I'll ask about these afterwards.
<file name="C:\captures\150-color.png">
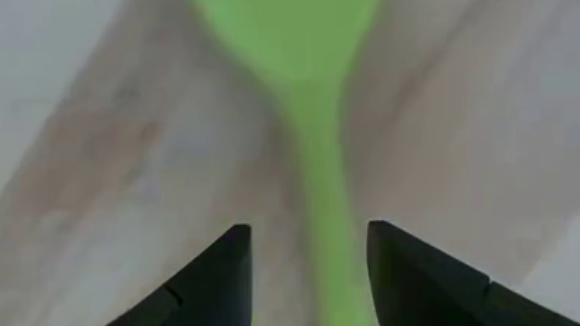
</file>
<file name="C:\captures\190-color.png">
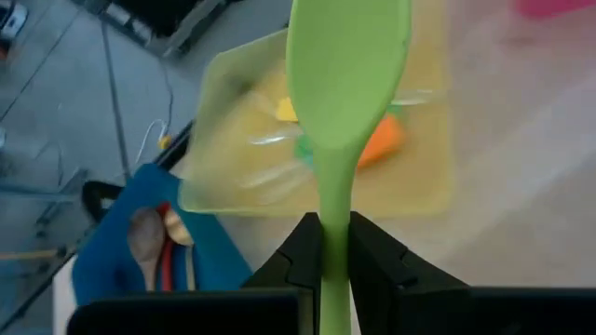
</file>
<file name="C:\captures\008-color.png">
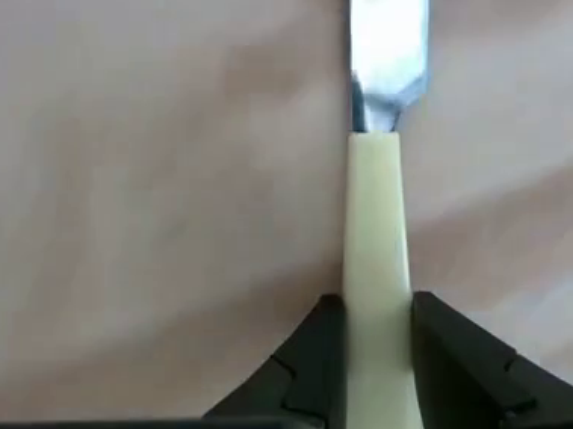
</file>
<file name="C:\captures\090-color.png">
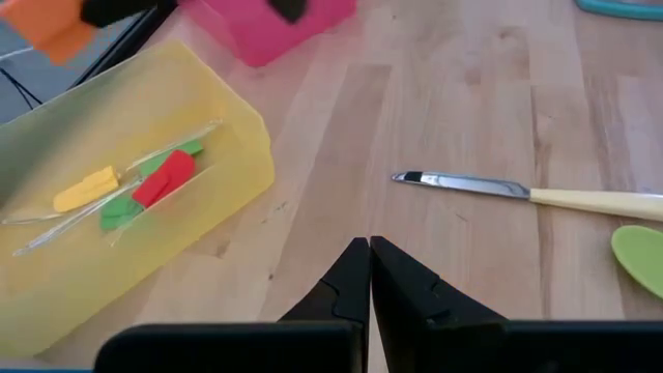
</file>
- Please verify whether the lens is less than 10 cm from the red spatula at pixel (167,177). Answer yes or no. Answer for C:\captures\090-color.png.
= No
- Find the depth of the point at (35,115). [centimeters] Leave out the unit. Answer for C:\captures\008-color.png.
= 9.7
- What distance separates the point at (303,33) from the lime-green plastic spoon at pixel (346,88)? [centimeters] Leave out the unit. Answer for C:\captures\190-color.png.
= 2.4
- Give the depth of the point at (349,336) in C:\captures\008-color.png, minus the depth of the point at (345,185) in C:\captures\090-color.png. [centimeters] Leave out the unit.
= -18.9
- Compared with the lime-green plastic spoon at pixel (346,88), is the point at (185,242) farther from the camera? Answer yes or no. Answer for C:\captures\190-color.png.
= Yes
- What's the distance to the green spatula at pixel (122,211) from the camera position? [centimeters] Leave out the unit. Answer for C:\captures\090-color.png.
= 29.6
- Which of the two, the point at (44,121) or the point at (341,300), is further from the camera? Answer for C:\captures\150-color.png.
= point at (341,300)
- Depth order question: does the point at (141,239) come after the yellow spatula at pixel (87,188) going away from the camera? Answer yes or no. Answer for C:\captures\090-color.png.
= No
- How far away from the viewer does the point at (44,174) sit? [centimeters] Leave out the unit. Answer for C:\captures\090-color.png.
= 33.8
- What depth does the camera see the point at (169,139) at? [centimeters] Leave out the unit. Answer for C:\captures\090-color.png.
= 35.7
